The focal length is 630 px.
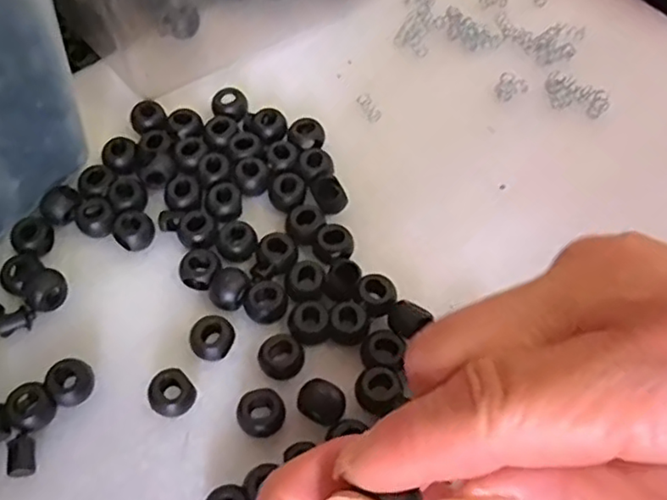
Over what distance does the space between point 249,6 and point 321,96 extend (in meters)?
0.08

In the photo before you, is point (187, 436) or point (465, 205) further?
point (465, 205)

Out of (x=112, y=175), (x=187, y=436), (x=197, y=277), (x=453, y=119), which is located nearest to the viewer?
(x=187, y=436)

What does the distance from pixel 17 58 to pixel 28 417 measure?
143 mm

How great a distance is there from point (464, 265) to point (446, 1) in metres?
0.19

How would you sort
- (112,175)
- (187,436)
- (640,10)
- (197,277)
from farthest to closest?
(640,10) > (112,175) > (197,277) > (187,436)

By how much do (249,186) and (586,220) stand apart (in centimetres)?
17.1

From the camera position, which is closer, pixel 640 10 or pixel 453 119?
pixel 453 119

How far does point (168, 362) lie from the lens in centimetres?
27.1

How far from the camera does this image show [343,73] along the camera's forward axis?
1.203 ft

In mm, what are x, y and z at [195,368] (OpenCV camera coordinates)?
(-60, 51, 269)

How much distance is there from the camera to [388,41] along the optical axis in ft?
1.26

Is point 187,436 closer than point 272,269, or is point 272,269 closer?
point 187,436

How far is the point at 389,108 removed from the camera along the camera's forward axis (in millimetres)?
350

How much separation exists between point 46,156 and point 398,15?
23.3 centimetres

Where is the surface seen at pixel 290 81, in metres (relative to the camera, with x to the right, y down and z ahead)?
(-0.025, -0.096, 0.360)

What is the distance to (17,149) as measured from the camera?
262 millimetres

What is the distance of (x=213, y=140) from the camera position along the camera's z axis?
32.3cm

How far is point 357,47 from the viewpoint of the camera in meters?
0.38

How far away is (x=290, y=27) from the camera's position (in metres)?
0.38

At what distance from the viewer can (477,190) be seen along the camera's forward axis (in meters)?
0.33

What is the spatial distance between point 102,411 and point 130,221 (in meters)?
0.09

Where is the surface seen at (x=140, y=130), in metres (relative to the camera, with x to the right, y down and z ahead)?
(-0.103, -0.064, 0.331)
